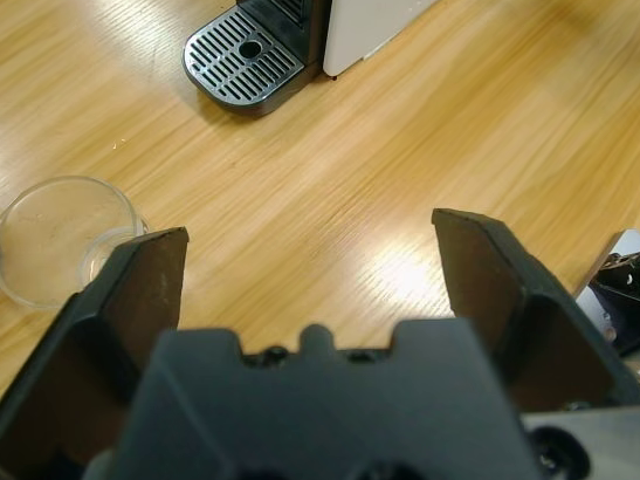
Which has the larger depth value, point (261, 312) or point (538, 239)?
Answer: point (538, 239)
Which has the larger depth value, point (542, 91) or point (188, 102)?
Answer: point (542, 91)
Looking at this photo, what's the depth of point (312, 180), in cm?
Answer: 28.9
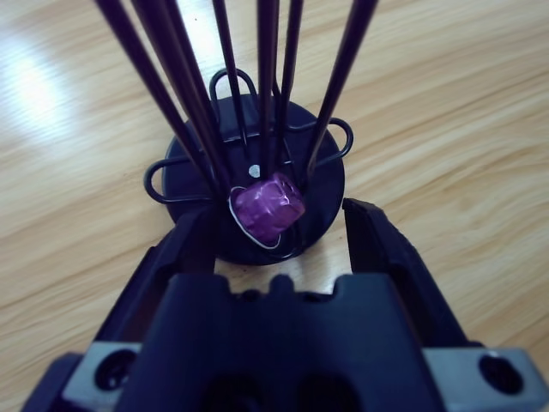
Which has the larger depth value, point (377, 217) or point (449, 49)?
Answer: point (449, 49)
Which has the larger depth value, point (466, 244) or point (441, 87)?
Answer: point (441, 87)
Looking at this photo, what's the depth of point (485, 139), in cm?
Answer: 17.7
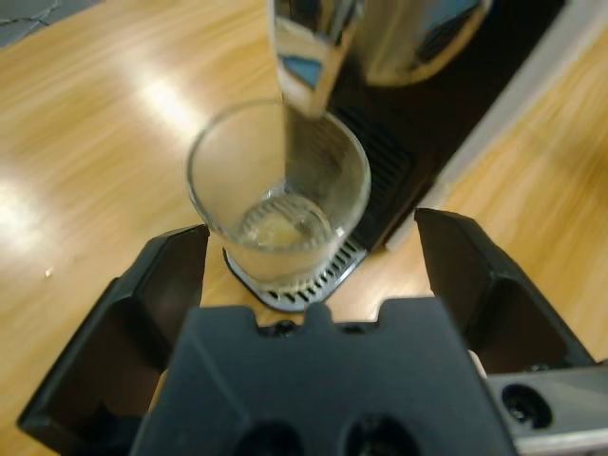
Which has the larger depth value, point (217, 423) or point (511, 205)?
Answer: point (511, 205)
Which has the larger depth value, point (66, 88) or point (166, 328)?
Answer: point (66, 88)
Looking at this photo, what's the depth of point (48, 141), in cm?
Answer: 23.0
